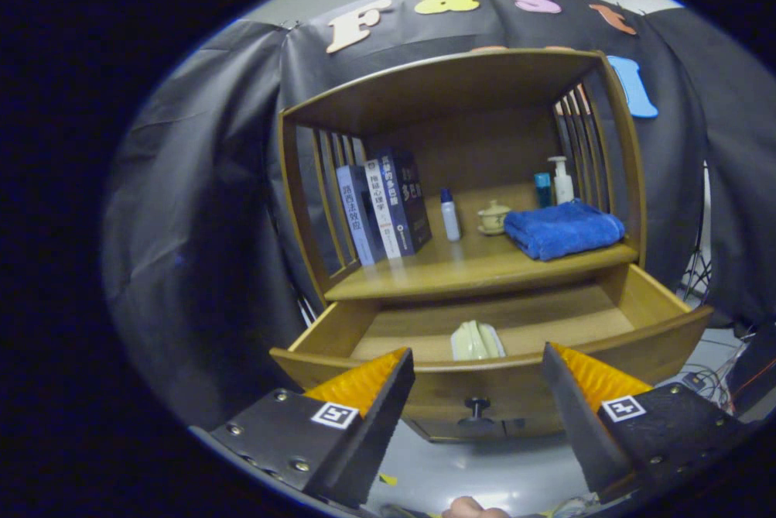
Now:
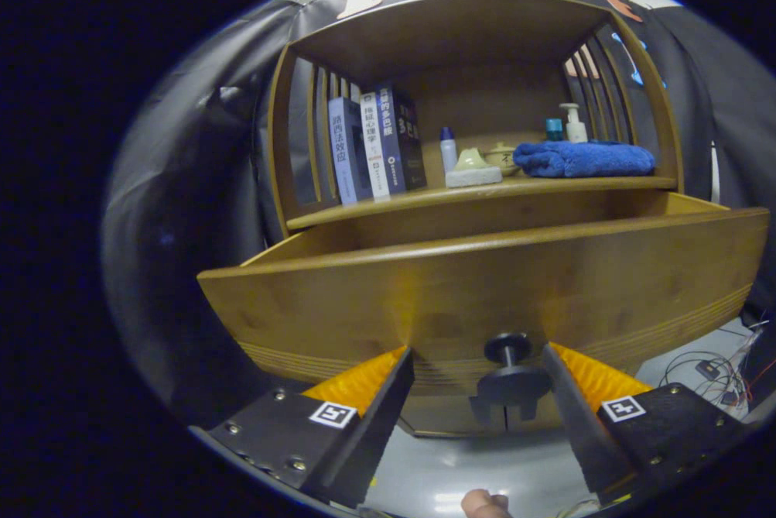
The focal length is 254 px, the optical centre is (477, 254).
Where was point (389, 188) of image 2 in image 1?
[400, 252]
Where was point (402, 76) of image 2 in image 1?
[402, 128]
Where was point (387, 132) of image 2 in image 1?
[393, 201]
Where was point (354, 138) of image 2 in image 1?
[365, 203]
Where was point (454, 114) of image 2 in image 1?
[453, 166]
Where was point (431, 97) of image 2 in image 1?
[429, 152]
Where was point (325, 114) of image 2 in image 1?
[335, 184]
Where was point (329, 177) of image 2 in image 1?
[348, 242]
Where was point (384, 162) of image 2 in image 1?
[394, 230]
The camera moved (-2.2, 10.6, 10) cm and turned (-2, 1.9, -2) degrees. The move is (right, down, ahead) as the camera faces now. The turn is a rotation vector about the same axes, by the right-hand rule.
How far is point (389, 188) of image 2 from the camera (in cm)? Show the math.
Same point in image 1: (400, 252)
Lens distortion: too large to triangulate
Depth: about 43.9 cm
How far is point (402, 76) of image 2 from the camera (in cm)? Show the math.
Same point in image 1: (402, 128)
Lens distortion: too large to triangulate
Depth: about 47.9 cm
